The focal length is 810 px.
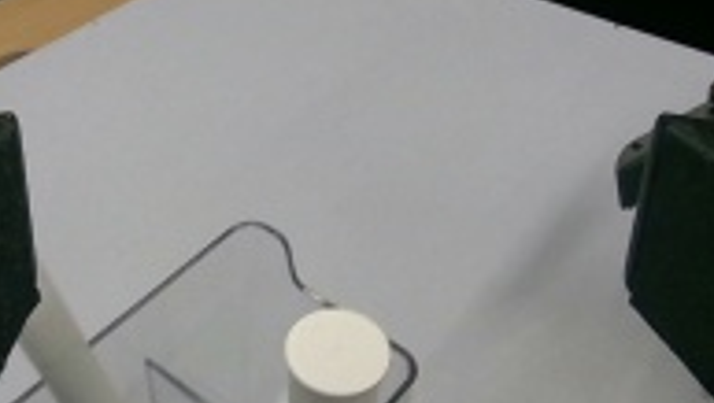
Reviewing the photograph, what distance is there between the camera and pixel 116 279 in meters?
0.334

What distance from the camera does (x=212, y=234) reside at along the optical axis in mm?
358

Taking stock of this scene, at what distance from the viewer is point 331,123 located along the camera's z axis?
420 mm

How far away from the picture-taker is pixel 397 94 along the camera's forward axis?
0.442 m

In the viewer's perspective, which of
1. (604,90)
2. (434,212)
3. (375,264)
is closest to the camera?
(375,264)

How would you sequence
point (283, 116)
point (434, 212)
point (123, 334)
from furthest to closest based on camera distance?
point (283, 116) → point (434, 212) → point (123, 334)

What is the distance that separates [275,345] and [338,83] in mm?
230

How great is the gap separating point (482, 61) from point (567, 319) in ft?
0.605

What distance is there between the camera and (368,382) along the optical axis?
0.201m

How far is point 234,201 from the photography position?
14.75 inches

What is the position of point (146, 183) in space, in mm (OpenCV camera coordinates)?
(-102, -9, 379)

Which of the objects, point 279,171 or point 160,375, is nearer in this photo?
point 160,375

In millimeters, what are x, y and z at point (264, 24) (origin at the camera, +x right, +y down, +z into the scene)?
(-57, -108, 486)

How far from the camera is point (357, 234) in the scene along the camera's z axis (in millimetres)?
364

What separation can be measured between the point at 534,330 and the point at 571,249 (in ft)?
0.169

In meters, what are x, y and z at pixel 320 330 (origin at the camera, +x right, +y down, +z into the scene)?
(-0.010, 0.034, 0.214)

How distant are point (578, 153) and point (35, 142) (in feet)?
0.899

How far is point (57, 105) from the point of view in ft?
1.367

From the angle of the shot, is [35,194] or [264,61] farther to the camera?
[264,61]

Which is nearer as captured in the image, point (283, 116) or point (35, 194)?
point (35, 194)

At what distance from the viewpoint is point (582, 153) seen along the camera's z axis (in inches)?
16.31

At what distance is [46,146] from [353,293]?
176 millimetres

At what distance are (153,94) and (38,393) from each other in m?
0.273
